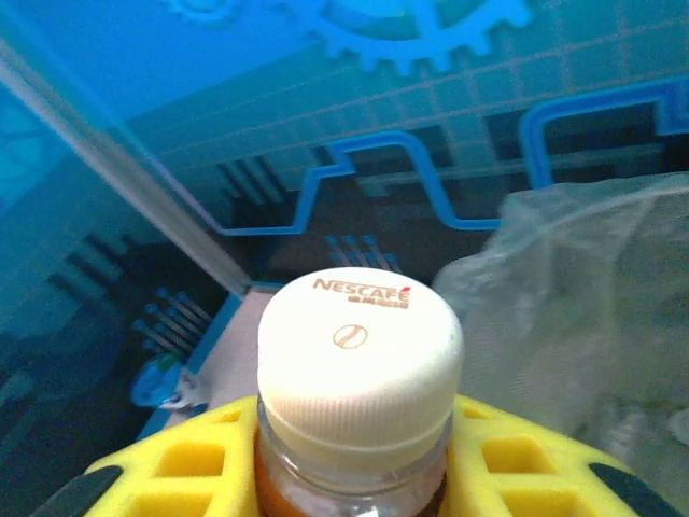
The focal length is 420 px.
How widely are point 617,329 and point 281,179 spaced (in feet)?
1.444

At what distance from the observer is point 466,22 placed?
0.329m

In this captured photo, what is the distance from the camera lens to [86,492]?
0.056 metres

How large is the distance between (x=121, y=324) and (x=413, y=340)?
0.814 m

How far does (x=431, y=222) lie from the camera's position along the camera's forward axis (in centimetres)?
53.2

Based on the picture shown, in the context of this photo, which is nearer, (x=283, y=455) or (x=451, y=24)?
(x=283, y=455)

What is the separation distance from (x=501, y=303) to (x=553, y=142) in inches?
7.37

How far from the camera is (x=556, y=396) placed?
0.364 meters

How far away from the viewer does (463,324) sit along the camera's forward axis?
0.875ft

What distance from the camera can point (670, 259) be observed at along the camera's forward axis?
0.281 metres

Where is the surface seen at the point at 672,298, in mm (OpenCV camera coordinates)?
(241, 27, 308)

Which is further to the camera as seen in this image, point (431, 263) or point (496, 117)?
point (431, 263)

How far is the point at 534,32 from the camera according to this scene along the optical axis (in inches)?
12.38

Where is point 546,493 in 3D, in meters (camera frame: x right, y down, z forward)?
(0.028, 0.032, 0.058)

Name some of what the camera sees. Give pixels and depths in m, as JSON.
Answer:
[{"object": "brown bottle", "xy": [360, 361], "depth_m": 0.061}, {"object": "bin", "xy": [588, 291], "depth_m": 0.301}]

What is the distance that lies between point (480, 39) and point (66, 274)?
695 mm

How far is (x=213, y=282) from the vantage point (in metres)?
0.910

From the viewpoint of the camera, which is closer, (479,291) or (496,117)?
(479,291)
